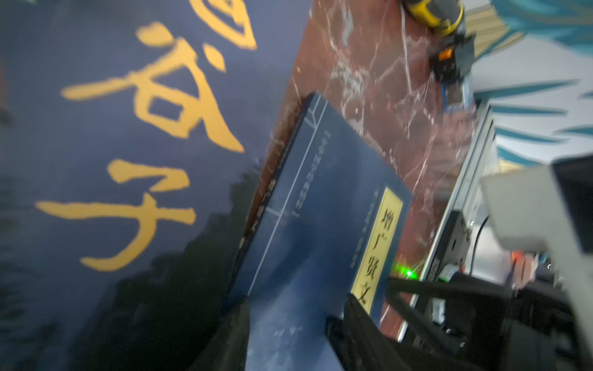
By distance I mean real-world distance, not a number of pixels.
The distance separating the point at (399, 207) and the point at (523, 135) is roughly 0.383 meters.
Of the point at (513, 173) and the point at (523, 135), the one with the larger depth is the point at (523, 135).
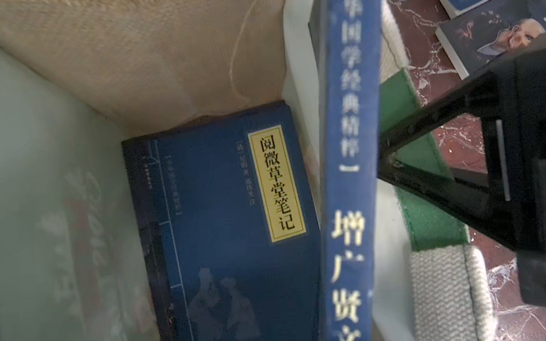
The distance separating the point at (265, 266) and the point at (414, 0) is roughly 0.334 meters.
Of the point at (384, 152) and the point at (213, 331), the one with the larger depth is the point at (213, 331).
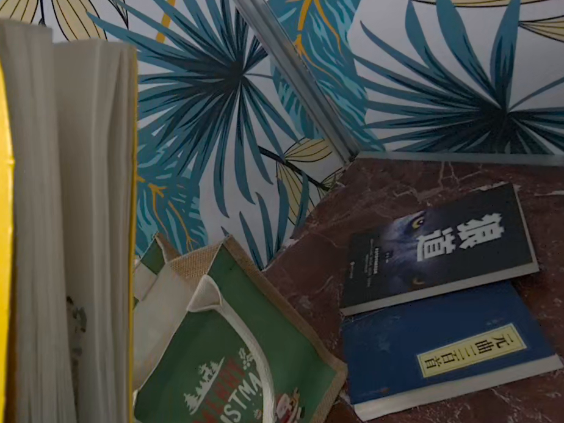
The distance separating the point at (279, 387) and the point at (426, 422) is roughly 0.144 meters.
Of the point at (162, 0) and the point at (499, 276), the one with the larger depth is the point at (162, 0).
